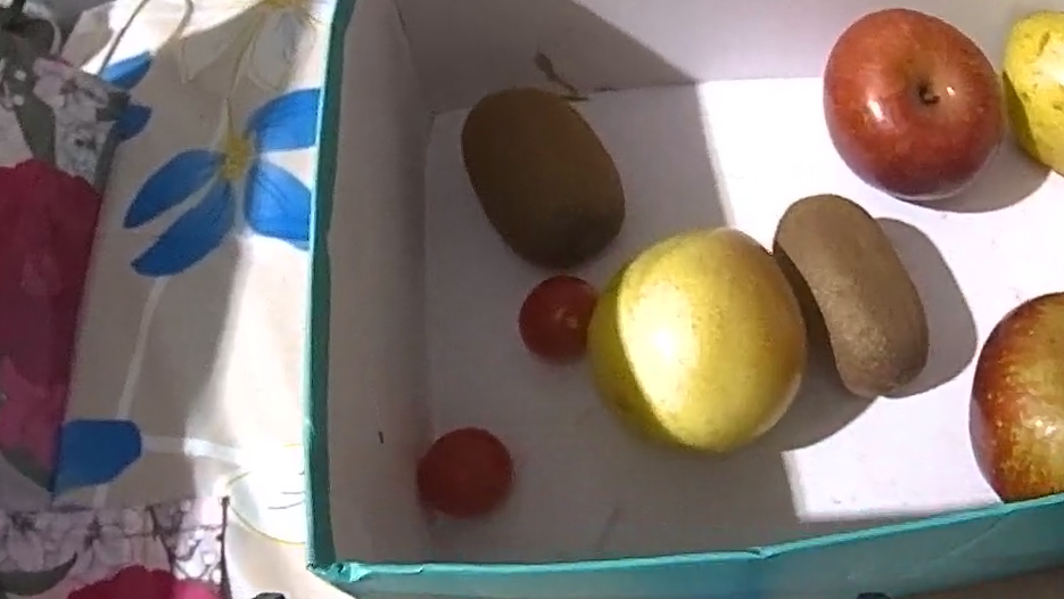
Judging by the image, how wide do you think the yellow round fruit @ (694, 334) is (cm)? 5.9 cm
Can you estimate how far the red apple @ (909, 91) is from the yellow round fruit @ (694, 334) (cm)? 12.0 cm
